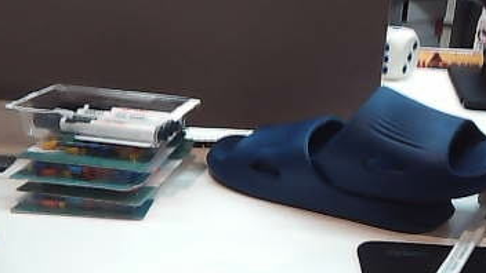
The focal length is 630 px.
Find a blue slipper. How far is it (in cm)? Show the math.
Pixel: (403, 149)
Endpoints: (402, 201), (438, 111)
Apparent size = √((438 - 402)² + (201 - 111)²) = 97 px
True size ≈ 9.6 cm
Distance from the camera = focal length × true size / apparent size = 630 × 9.6 / 97 = 62.4 cm
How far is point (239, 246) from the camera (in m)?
0.561
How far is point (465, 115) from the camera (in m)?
0.972
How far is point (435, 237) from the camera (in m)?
0.587
